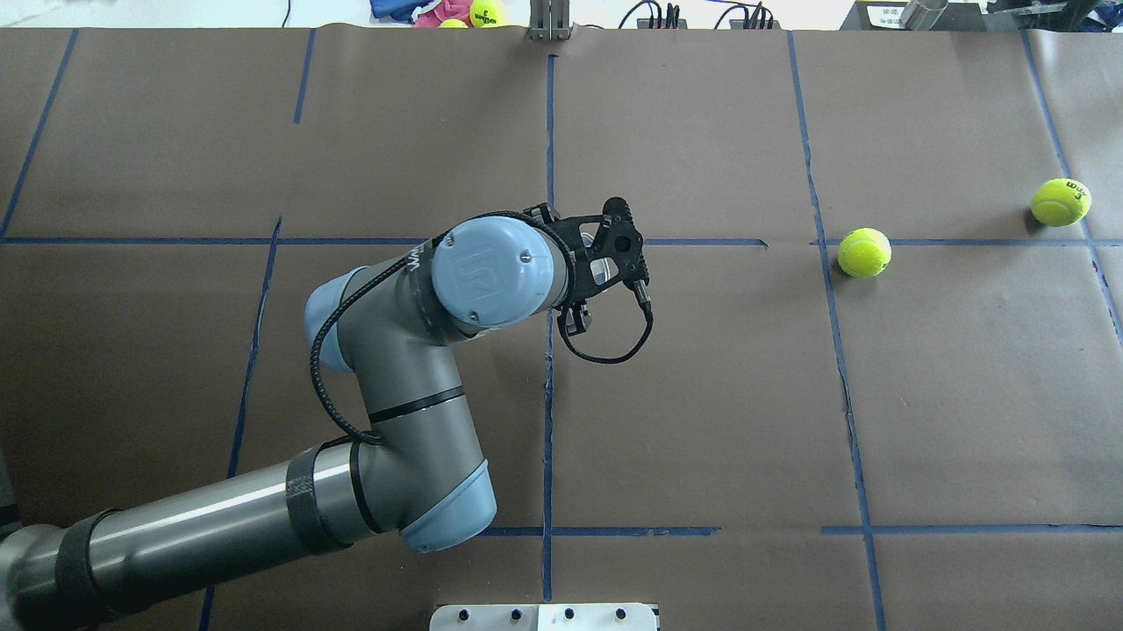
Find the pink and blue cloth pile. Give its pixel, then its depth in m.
(418, 13), 1.157 m
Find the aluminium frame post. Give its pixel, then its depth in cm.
(549, 19), 99.1 cm
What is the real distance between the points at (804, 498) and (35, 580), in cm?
75.6
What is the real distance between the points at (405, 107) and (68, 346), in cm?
58.1
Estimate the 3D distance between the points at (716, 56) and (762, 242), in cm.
35.0
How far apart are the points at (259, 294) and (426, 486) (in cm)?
55.1
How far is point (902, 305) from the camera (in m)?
0.862
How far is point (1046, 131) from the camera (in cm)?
97.6
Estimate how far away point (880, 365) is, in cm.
83.2
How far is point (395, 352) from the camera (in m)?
0.453
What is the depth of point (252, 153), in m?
0.941
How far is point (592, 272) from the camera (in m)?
0.553
